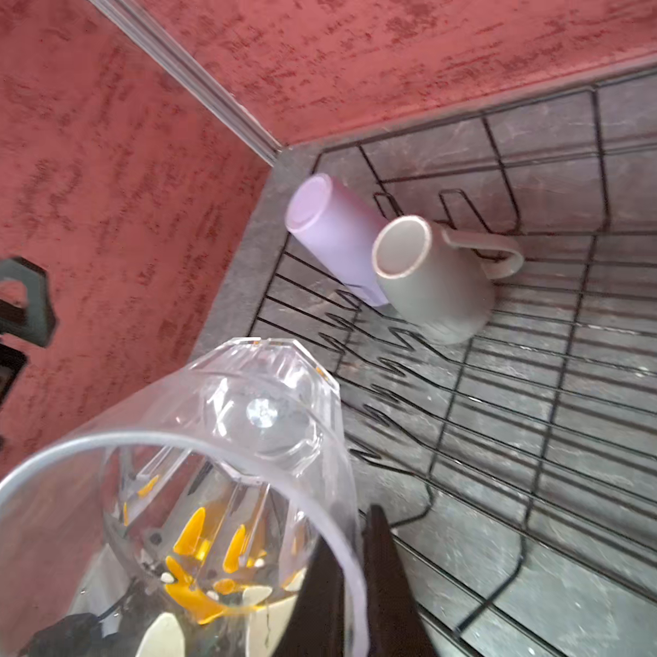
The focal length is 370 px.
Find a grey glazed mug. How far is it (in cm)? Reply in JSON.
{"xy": [436, 281], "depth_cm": 27.8}
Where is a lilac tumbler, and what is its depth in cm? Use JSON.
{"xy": [330, 220], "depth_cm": 32.9}
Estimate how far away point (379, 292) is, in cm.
38.9
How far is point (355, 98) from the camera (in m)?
0.590
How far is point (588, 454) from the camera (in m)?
0.276
